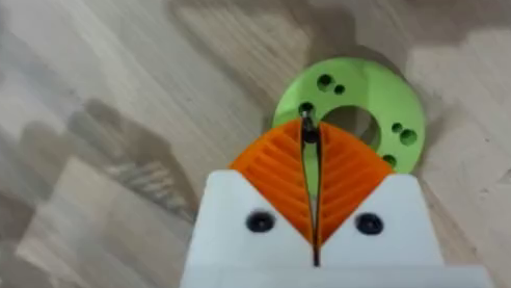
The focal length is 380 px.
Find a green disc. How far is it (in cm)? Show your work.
Position in the image: (345, 81)
Endpoints: (293, 82), (424, 131)
Size in pixels = √((424 − 293)² + (131 − 82)²) = 140 px
Actual size ≈ 8.0 cm
Depth = focal length × actual size / size in pixels = 380 × 8.0 / 140 = 21.7 cm
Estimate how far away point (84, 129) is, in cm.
24.4
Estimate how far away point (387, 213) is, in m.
0.136
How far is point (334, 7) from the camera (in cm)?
21.6
